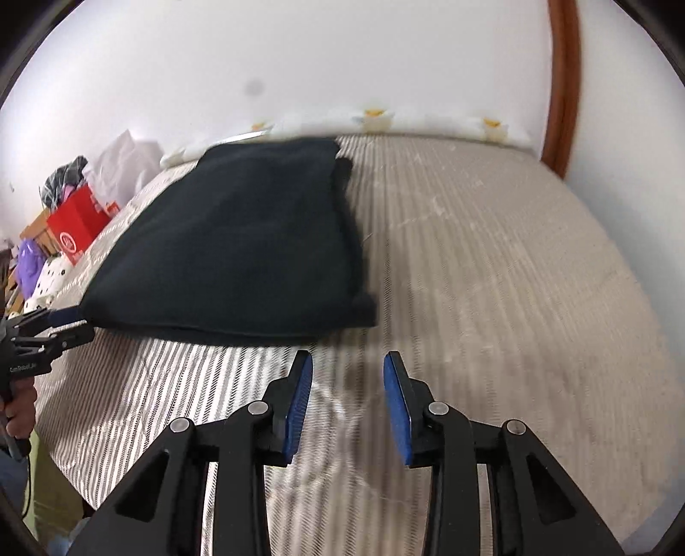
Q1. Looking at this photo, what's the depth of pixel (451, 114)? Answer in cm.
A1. Estimated at 42.2 centimeters.

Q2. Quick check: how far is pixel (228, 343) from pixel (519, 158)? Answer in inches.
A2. They're about 21.2 inches apart.

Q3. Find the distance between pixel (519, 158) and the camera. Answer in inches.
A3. Its depth is about 14.7 inches.

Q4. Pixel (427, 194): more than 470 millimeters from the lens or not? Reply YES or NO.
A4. NO.

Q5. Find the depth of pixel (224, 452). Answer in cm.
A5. 5.6 centimeters or so.

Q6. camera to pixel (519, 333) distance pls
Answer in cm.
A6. That's 16.6 centimeters.

